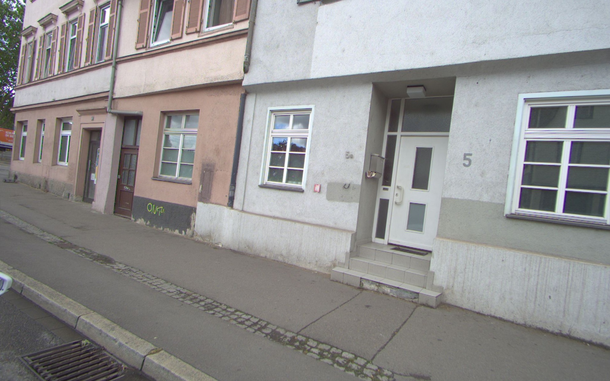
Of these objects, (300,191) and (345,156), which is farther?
(300,191)

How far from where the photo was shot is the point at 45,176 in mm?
12796

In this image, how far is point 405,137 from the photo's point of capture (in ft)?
20.3

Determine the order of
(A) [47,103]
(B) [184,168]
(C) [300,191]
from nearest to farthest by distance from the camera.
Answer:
(C) [300,191], (B) [184,168], (A) [47,103]

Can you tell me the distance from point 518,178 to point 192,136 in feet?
23.5

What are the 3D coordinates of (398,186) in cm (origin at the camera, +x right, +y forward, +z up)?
(181, 614, 24)

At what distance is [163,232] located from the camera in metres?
8.12

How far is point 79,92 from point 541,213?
46.1 ft

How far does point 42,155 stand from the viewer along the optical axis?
43.1 ft

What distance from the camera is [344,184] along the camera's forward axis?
19.0ft

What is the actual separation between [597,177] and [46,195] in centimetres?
1575

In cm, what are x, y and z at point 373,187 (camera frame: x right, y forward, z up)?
(130, 611, 22)

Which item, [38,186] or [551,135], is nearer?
[551,135]

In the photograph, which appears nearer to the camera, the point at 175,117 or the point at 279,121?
the point at 279,121

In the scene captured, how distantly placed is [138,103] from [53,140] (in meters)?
6.26

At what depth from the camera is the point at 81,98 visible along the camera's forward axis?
36.0ft

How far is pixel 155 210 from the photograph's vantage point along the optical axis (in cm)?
855

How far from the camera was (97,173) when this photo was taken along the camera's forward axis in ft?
35.2

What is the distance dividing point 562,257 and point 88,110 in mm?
13037

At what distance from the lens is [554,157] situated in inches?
168

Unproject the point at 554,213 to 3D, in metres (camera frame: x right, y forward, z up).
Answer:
(3.37, 4.25, -0.19)

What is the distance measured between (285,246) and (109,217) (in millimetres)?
6221

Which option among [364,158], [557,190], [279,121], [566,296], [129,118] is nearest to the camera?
[566,296]
